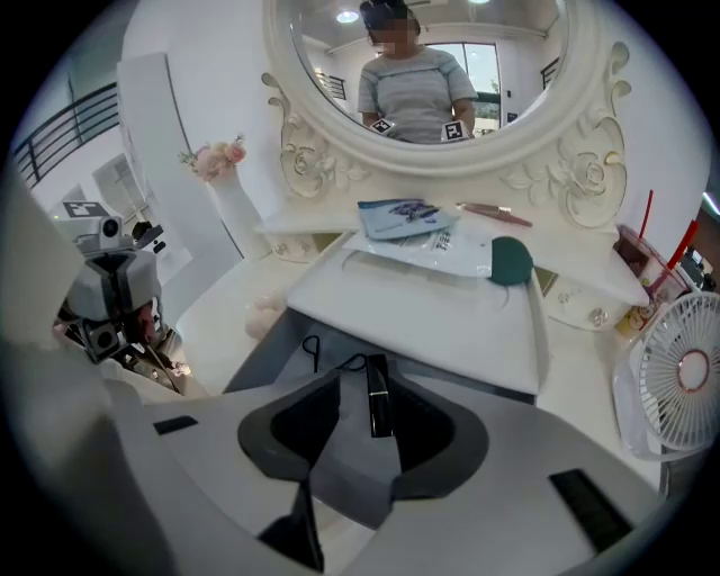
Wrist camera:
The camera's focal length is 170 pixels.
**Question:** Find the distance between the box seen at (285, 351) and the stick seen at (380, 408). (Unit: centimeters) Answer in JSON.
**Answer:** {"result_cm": 12.4}

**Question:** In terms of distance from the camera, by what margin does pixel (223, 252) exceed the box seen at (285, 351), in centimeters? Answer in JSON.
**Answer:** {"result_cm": 62.0}

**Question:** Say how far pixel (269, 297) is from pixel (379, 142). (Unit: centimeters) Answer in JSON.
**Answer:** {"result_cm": 30.8}

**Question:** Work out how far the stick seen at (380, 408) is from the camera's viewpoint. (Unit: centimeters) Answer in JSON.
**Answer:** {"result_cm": 13.3}

